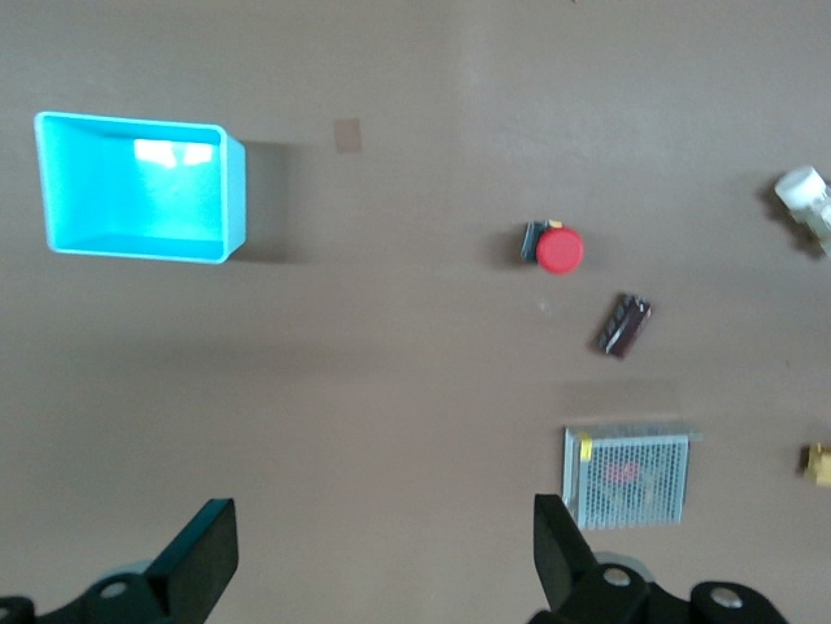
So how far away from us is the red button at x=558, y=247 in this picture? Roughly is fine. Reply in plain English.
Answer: About 16 inches from the camera.
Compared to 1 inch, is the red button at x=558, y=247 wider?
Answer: Yes.
